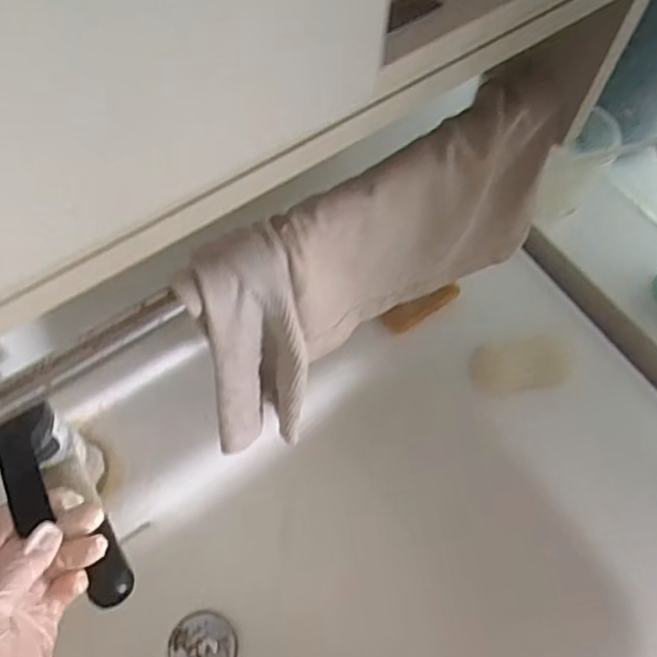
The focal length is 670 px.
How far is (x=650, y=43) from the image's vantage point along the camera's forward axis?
0.576 m

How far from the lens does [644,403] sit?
0.579 meters

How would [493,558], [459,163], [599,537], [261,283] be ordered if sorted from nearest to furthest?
[261,283]
[459,163]
[599,537]
[493,558]

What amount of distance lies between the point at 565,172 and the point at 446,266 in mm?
244

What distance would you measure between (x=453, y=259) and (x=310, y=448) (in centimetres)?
27.1

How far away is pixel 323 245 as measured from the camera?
1.220 ft

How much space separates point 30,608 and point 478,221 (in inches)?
14.12

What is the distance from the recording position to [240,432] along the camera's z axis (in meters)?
0.465

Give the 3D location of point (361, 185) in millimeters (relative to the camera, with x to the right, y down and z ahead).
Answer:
(18, -79, 372)

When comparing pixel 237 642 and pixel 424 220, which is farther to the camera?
pixel 237 642

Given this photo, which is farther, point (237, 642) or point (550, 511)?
point (237, 642)

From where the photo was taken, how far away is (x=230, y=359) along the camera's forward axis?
1.268 ft

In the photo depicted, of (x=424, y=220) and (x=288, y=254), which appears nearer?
(x=288, y=254)

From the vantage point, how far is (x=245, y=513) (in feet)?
2.169

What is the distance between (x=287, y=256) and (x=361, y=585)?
16.64 inches

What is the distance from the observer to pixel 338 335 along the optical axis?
0.462 m

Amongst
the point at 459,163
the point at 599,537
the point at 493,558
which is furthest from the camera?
the point at 493,558

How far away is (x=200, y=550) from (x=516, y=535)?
0.978 ft

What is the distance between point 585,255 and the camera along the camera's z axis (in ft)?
2.213

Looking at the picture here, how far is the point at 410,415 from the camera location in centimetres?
63.9

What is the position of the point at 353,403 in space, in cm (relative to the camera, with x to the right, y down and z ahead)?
(2.5, 7.3, 65.2)

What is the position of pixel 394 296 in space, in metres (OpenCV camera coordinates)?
(0.047, -0.023, 0.481)

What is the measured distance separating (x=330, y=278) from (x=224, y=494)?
0.298 metres
